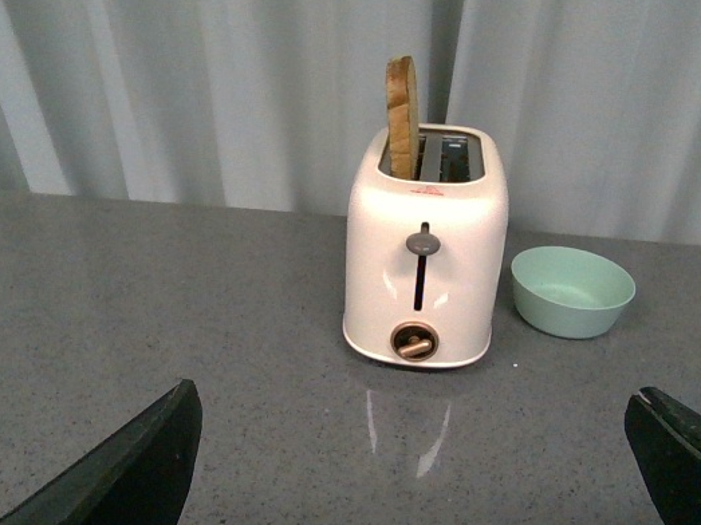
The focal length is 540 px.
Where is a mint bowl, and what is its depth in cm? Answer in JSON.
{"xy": [571, 292], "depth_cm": 59.0}
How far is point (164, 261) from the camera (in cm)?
65.4
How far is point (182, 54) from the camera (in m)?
0.699
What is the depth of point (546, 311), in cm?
50.5
